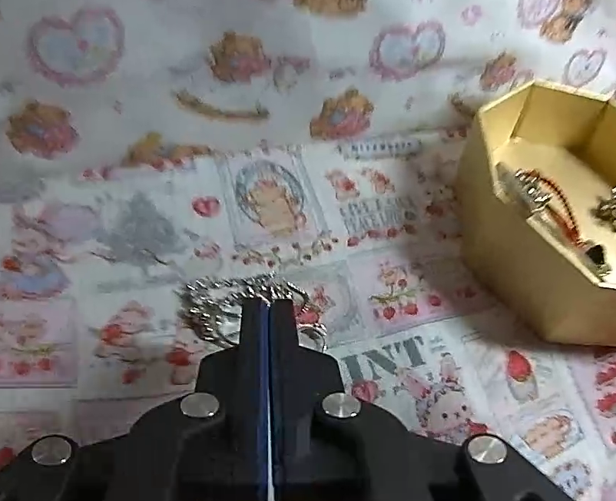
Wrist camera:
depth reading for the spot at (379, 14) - 16cm
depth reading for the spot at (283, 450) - 8cm
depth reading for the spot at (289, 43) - 16cm
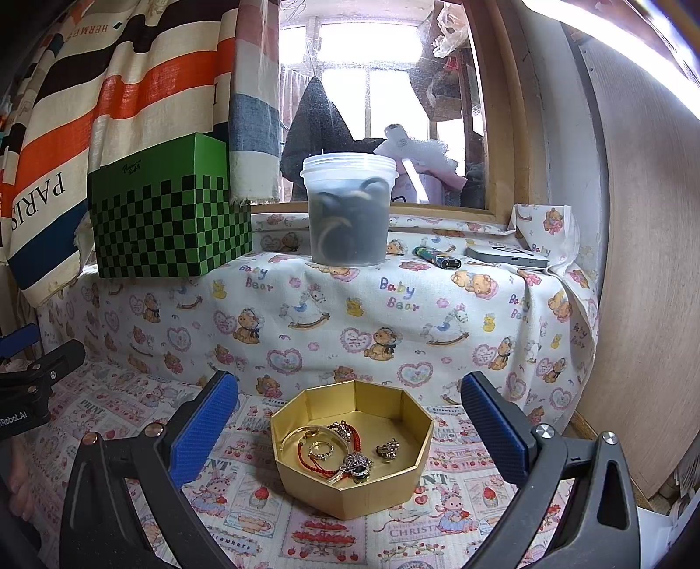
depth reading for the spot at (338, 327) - 25cm
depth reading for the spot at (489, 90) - 30cm
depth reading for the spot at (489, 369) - 25cm
